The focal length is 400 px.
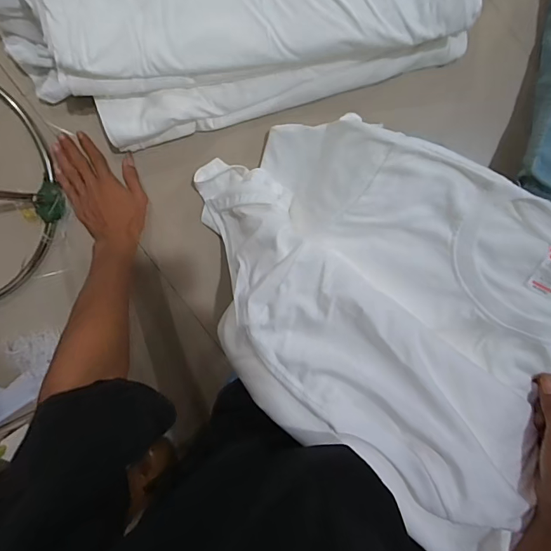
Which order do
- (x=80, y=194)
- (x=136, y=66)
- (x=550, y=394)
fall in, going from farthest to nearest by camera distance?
(x=80, y=194), (x=136, y=66), (x=550, y=394)

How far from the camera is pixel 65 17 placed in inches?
17.96

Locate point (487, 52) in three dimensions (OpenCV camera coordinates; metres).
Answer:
(0.289, -0.305, 0.518)

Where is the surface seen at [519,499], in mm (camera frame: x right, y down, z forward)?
(252, 231, 403)

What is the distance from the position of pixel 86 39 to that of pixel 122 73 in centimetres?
4.7

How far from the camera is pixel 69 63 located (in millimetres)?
469

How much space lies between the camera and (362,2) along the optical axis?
459 millimetres

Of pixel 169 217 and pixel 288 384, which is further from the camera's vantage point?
pixel 169 217

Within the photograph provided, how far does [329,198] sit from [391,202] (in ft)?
0.236

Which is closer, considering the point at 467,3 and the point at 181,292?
the point at 467,3

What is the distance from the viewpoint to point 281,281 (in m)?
0.443

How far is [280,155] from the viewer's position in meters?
0.538

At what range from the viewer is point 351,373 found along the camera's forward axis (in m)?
0.422

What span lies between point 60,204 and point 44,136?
10.0cm

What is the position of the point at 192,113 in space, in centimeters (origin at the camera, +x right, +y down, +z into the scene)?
(-11.0, -21.7, 53.7)

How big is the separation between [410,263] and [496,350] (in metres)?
0.133

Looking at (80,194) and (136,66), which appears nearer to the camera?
(136,66)

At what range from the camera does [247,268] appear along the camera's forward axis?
48.7cm

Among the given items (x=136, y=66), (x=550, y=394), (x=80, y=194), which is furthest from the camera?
(x=80, y=194)

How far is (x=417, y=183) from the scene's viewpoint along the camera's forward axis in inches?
16.52

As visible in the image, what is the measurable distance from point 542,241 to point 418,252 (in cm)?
12.4

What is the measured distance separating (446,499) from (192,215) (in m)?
0.460

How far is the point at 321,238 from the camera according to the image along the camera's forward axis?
1.519ft
